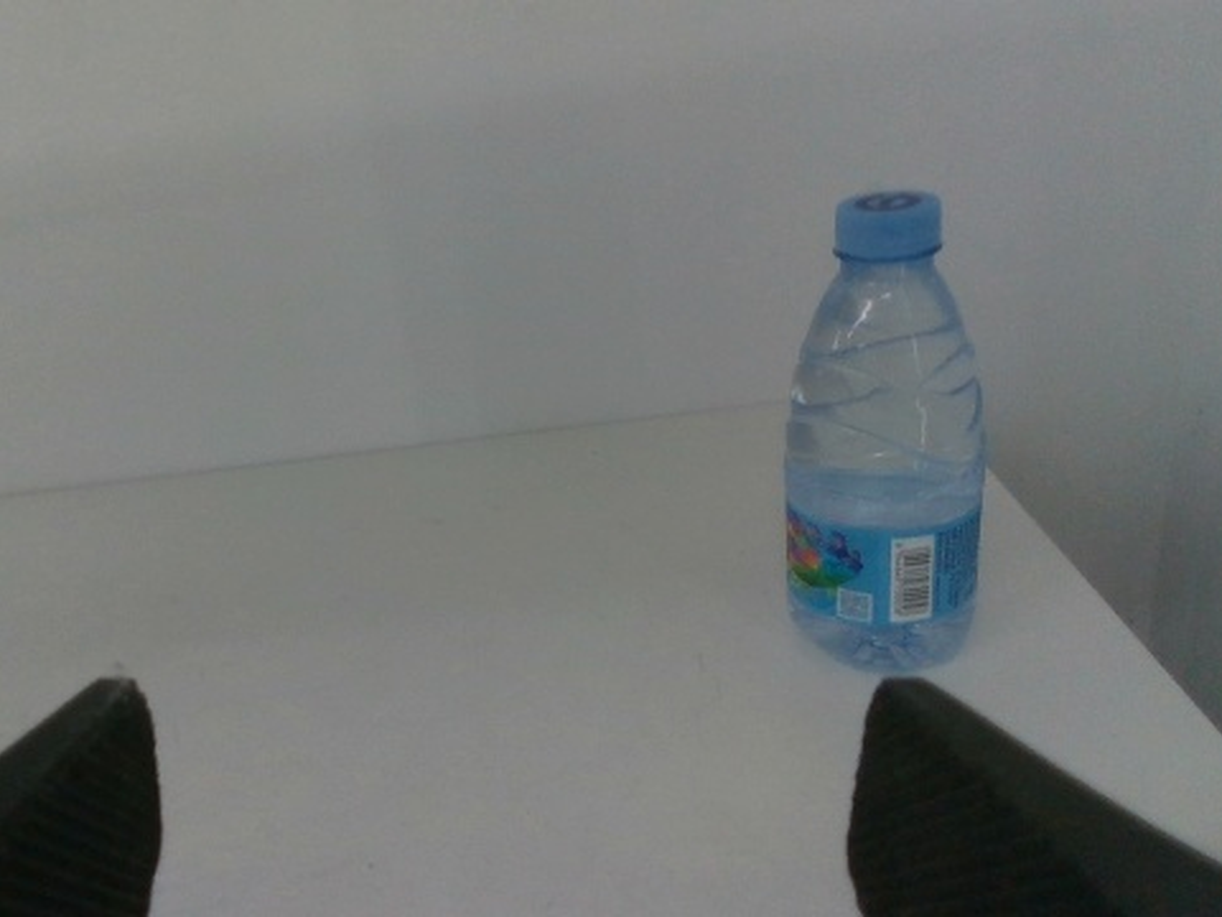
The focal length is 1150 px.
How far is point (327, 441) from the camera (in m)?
0.665
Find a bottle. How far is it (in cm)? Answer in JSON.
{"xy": [884, 434], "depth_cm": 37.8}
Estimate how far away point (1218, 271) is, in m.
0.579
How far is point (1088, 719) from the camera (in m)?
0.375
